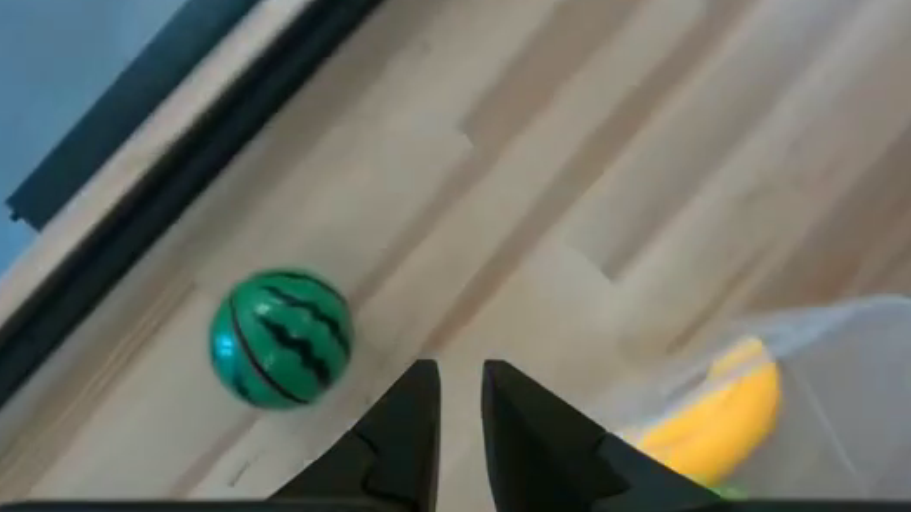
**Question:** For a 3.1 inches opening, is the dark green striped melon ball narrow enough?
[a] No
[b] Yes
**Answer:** b

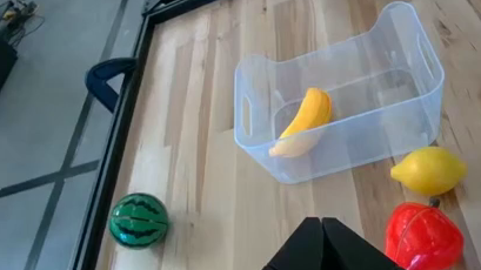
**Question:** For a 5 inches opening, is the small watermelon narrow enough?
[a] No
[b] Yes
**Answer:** b

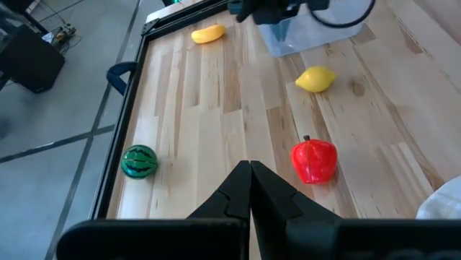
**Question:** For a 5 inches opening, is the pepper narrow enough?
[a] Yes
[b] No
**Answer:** a

